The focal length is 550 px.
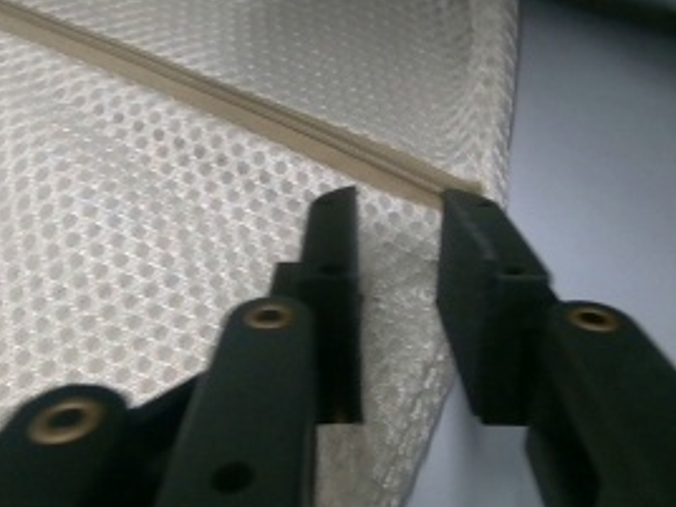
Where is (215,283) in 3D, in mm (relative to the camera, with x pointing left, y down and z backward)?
(22, 6, -102)

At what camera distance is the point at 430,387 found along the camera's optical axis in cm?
9.3

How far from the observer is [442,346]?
0.095 metres

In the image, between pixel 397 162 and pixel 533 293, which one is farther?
pixel 397 162

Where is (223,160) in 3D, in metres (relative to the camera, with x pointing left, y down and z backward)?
(0.025, -0.020, -0.119)

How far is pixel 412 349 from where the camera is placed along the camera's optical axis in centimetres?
9.5

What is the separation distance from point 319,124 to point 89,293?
0.061 meters

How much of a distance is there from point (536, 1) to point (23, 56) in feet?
0.465

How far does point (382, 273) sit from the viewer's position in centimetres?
10.1

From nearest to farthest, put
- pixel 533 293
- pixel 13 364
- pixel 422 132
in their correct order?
pixel 533 293
pixel 13 364
pixel 422 132

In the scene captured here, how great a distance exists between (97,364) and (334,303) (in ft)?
0.153

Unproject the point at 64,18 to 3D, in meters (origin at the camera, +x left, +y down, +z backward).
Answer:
(0.070, -0.060, -0.142)

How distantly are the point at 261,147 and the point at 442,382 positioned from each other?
64 mm

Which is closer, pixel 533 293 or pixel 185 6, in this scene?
pixel 533 293

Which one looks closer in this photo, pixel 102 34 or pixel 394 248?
pixel 394 248

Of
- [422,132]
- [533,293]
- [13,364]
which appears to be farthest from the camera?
[422,132]

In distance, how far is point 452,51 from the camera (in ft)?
0.476

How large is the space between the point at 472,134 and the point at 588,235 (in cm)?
3.6

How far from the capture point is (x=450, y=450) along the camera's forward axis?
100mm

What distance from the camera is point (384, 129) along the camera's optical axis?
5.14 inches

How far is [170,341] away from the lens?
0.096 m

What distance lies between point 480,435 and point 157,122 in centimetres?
9.5

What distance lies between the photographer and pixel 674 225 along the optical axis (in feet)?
0.416
